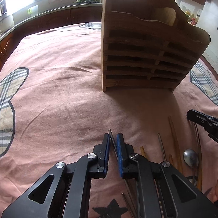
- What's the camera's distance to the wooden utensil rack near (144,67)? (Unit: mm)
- ~122mm
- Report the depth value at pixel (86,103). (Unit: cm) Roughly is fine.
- ~14cm
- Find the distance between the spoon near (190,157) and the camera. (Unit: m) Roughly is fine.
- ~0.11m
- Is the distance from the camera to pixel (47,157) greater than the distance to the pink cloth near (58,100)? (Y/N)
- N
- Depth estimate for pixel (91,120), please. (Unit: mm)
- ~132mm
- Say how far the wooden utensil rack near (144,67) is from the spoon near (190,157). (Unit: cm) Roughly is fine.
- ~16cm
